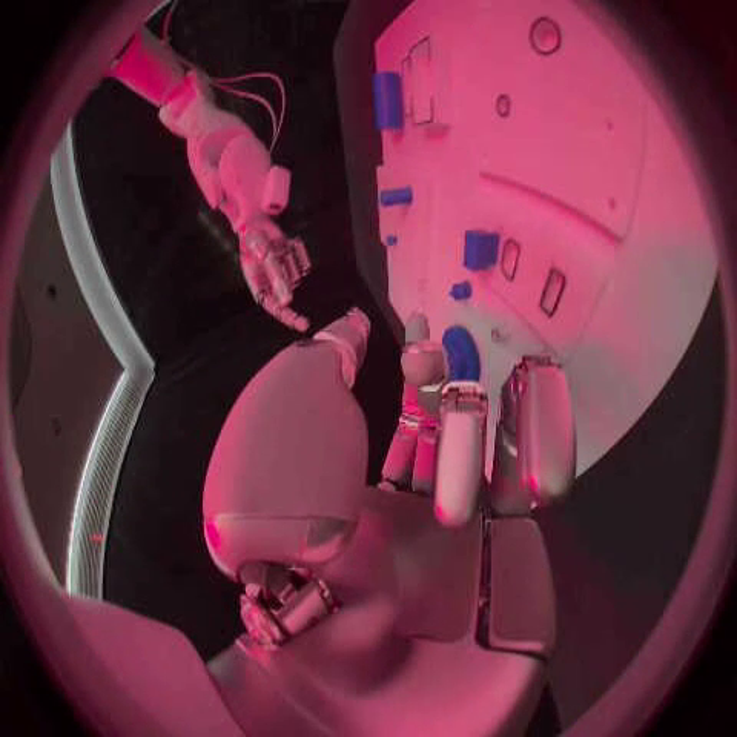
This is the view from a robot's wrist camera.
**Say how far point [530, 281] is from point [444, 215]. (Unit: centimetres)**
10.4

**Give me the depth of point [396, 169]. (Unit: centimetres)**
22.0

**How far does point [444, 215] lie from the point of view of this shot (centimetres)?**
17.2

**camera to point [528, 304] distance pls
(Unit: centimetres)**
11.2

